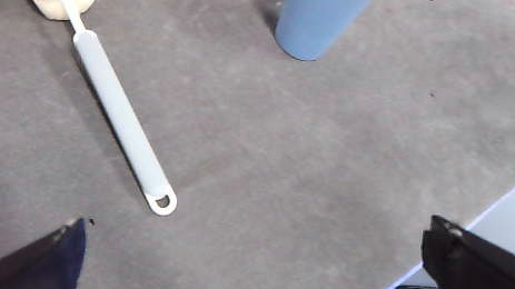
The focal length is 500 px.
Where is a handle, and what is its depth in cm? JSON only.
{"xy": [158, 192], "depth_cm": 36.6}
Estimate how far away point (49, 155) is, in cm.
36.4
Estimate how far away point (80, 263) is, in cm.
12.5
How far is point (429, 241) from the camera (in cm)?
13.3
